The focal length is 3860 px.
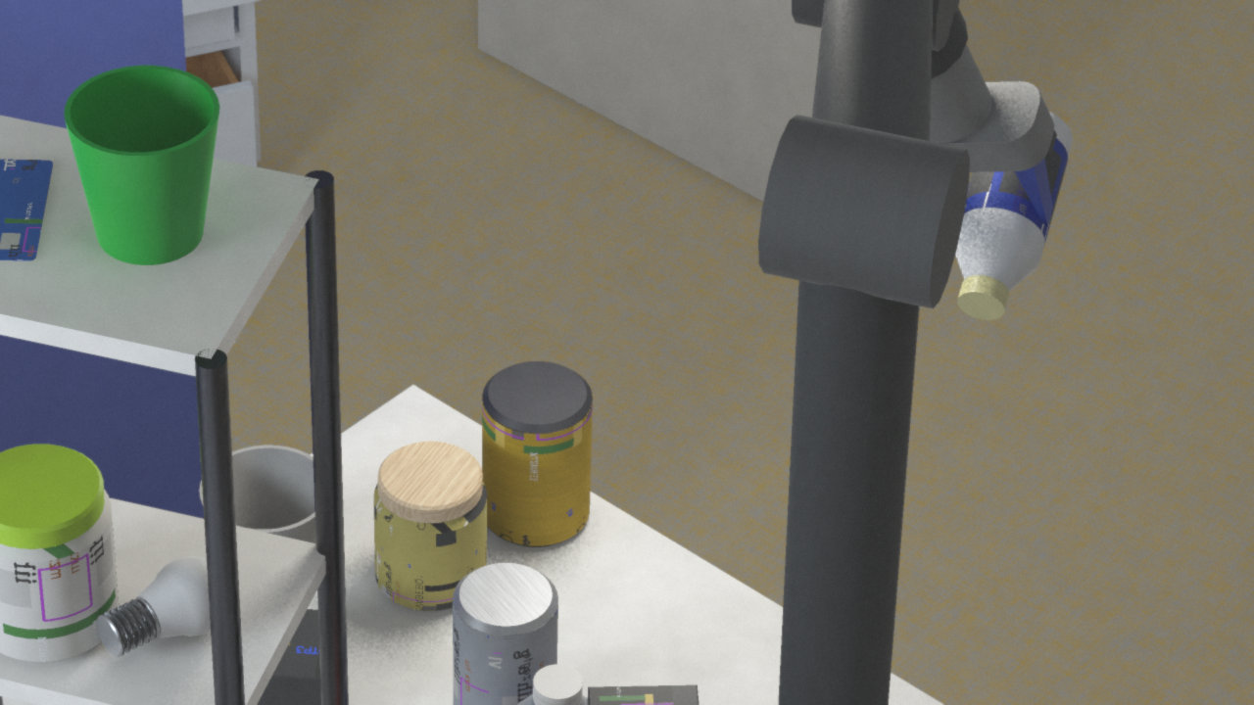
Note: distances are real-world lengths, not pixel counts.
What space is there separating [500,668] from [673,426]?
4.741ft

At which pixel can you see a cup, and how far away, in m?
(145, 159), 1.928 m

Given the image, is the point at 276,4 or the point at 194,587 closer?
the point at 194,587

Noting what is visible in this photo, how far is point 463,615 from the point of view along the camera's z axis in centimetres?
240.0

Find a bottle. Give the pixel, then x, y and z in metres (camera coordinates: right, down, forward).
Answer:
(1004,232), at (0.235, -0.075, 2.405)

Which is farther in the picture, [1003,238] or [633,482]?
[633,482]

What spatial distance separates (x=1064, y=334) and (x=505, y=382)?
1.479 m

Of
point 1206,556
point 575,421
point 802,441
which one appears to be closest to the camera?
point 802,441

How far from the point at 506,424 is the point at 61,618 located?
517 millimetres

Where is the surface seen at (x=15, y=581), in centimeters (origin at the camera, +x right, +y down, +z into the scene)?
(-33.1, 12.4, 208.9)

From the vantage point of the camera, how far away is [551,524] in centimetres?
261.1

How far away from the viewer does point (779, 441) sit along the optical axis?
3.829 meters

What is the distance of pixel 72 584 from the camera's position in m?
2.097

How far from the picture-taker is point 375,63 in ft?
14.144

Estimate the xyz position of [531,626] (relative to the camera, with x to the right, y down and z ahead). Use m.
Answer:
(-0.059, 0.170, 2.394)

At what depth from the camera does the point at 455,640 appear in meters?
2.424

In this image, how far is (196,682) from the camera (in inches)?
83.65

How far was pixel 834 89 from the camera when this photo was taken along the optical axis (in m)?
2.008

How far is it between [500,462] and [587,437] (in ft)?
0.200
